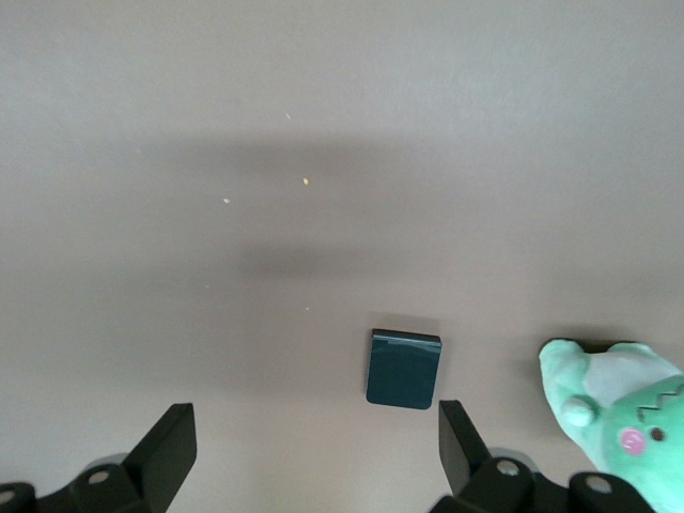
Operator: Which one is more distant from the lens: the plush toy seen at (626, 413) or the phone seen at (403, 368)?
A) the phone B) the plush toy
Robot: A
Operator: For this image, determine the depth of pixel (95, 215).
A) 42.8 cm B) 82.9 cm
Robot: A
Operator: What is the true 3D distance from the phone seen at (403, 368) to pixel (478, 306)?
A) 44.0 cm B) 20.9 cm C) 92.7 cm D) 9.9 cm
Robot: D
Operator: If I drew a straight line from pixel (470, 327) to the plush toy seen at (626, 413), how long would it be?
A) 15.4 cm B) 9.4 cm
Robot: A
